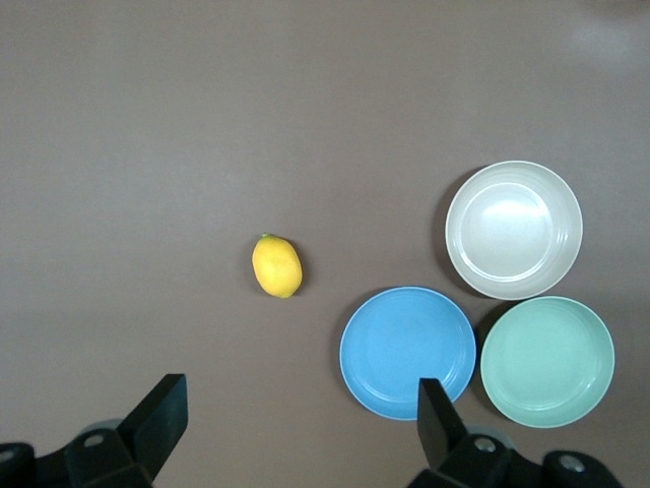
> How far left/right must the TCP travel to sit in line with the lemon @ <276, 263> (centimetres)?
Maybe 6 cm left.
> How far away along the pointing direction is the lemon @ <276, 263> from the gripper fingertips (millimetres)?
358 mm or so.
